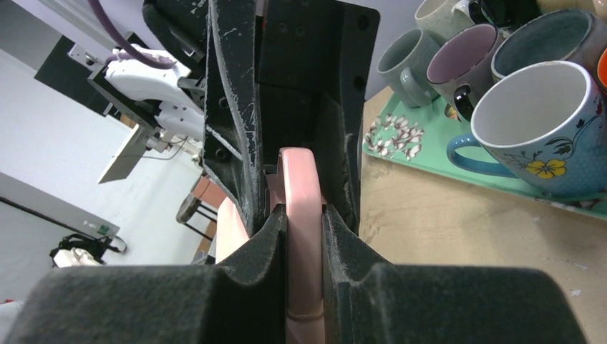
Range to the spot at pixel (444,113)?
46.3 centimetres.
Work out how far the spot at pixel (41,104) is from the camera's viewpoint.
232.2 centimetres.
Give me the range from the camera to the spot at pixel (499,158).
24.6 centimetres.
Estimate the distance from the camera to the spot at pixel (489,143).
26.2 centimetres.
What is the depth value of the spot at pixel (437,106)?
48.3 centimetres.
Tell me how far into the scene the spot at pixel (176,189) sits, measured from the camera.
260.3 centimetres.
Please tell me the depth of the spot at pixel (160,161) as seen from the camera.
260.7 centimetres.
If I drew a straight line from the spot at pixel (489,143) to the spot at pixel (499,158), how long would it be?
2.1 centimetres.
